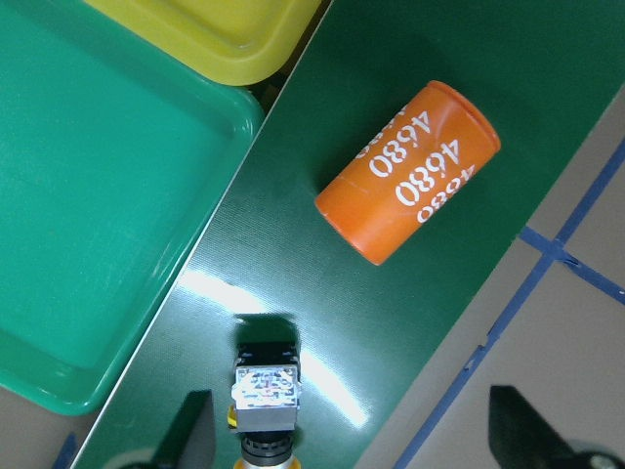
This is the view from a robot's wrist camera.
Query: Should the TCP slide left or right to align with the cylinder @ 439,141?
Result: right
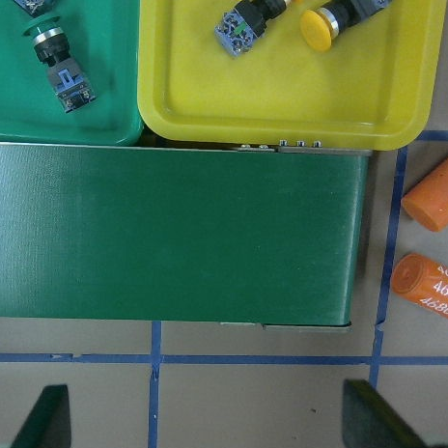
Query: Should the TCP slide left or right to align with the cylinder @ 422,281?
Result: right
